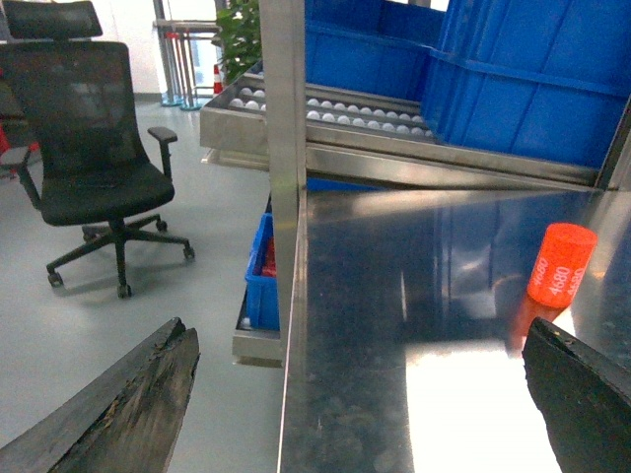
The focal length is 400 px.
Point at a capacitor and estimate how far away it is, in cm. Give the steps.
Pixel: (562, 264)
Edge pixels: (548, 306), (575, 225)
Size in the image = √((575 − 548)² + (306 − 225)²) = 85 px
Physical size ≈ 9.3 cm
Distance = focal length × physical size / size in the image = 400 × 9.3 / 85 = 43.8 cm
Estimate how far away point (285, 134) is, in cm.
67.5
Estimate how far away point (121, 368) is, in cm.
7.9
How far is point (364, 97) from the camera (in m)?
1.14
